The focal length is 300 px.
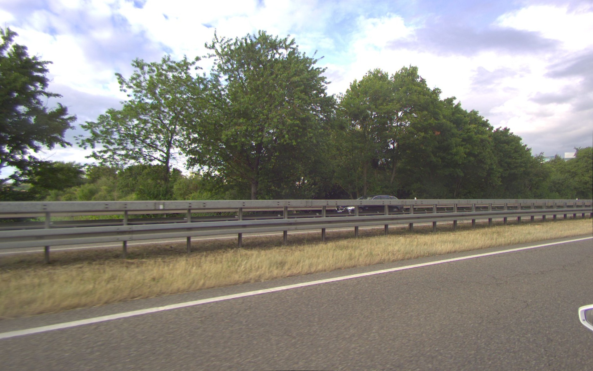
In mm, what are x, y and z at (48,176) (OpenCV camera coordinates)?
(-14449, -631, 17548)

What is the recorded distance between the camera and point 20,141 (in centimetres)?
1702

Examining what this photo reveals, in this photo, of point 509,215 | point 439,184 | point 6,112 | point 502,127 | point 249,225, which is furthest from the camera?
point 502,127

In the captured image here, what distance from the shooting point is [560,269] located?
5738mm

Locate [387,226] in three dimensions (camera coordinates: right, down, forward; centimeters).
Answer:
(324, 136, 1107)

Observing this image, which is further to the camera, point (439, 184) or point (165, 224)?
point (439, 184)

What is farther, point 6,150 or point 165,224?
point 6,150

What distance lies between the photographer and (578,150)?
51.0 meters

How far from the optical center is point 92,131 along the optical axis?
671 inches

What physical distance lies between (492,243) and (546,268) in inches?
102

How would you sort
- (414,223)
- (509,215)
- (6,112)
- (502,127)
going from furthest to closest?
1. (502,127)
2. (509,215)
3. (6,112)
4. (414,223)

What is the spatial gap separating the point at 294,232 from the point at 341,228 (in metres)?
2.42

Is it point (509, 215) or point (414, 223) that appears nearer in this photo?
point (414, 223)

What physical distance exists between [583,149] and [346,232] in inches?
2426

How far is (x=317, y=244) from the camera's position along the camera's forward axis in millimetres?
7852

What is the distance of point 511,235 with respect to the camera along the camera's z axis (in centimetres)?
936

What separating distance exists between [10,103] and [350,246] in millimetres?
17756

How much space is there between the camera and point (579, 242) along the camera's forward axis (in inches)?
349

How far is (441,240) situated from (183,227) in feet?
21.6

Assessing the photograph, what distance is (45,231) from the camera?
18.5 ft

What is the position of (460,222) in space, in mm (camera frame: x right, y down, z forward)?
(7322, 1513, 13799)

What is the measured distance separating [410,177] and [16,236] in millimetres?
30331

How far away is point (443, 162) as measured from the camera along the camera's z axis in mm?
32663
